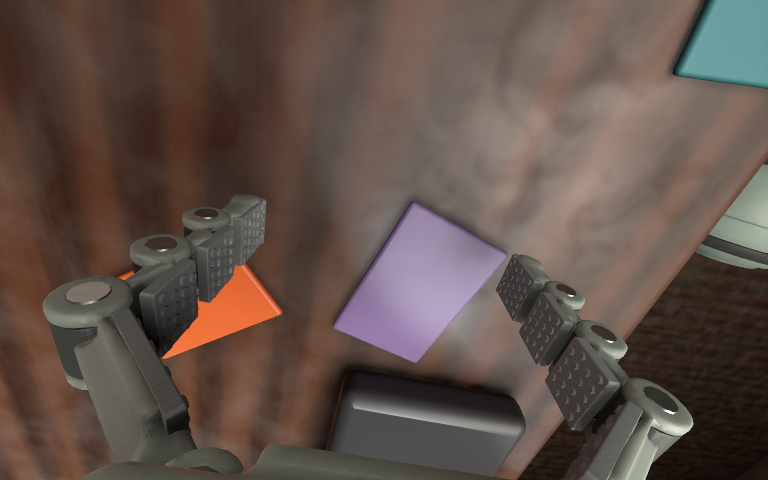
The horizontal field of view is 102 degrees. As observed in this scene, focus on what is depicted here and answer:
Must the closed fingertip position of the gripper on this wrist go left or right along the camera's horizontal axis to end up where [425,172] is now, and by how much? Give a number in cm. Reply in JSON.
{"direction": "right", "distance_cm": 1.9}

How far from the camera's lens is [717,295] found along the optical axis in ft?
3.697

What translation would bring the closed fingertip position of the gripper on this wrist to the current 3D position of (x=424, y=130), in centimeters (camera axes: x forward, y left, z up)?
(0.1, -1.7, 5.6)

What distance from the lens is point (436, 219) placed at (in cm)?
16.6

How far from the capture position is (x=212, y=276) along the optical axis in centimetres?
10.4

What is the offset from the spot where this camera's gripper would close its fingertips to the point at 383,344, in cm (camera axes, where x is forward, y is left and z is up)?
(5.8, 0.2, -6.6)

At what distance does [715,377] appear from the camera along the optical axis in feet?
4.311

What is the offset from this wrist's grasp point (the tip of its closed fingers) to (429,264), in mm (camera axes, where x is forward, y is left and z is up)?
(29, -24, -11)

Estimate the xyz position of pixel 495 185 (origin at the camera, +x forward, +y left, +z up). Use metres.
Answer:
(0.162, -0.058, 0.028)

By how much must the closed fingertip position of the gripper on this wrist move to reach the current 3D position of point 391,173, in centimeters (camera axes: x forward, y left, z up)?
(1.1, -0.2, 3.7)

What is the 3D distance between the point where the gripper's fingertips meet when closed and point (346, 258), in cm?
4.3

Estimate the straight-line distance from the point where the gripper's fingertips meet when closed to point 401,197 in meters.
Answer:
0.032

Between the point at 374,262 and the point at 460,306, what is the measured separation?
60mm

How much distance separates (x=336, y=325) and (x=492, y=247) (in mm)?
107

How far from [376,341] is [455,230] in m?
0.092

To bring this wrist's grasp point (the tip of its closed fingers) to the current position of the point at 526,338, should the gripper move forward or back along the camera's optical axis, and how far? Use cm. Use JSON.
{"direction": "back", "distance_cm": 2.5}

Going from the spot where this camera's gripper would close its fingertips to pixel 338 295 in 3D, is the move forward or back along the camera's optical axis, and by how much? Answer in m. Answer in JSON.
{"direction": "forward", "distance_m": 0.047}

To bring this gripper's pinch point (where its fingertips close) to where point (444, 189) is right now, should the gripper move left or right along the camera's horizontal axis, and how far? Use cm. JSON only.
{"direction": "right", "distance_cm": 2.9}

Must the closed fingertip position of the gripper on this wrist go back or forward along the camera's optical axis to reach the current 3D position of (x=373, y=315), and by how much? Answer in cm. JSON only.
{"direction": "forward", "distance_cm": 4.7}

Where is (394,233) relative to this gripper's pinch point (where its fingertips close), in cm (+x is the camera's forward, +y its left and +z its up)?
(2.1, -0.4, 0.7)
